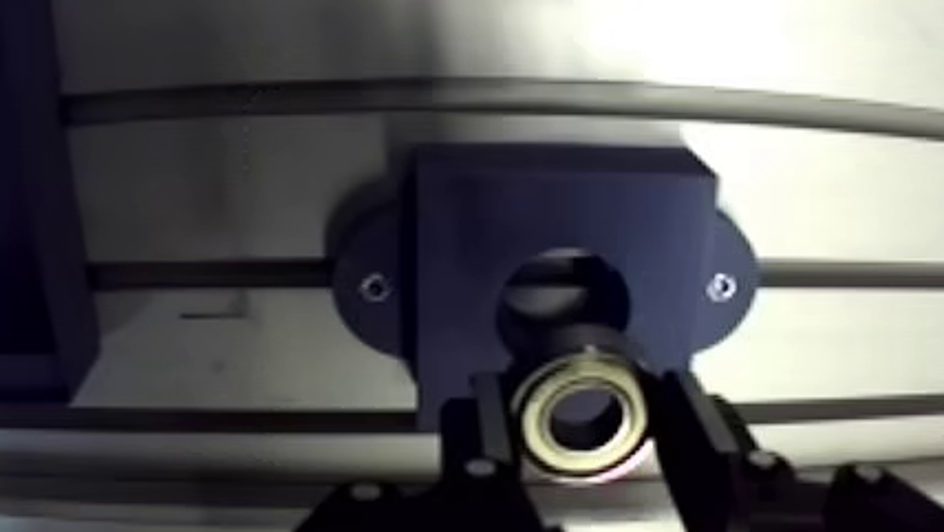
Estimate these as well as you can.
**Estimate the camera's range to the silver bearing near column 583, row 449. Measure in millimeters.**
179 millimeters.

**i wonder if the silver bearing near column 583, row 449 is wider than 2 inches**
No.

